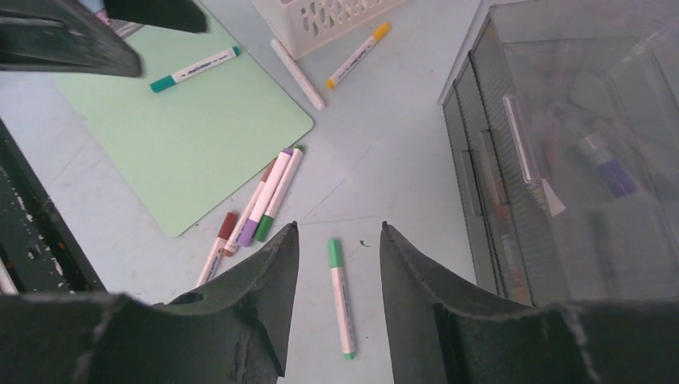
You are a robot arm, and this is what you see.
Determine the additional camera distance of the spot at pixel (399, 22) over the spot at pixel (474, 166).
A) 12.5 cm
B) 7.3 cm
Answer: A
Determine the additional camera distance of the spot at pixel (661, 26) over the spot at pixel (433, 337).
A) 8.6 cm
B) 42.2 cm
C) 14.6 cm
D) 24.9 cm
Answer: D
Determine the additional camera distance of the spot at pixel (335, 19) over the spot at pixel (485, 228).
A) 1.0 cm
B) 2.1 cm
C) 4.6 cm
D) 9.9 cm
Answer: D
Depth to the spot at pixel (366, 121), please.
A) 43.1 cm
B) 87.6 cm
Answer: A
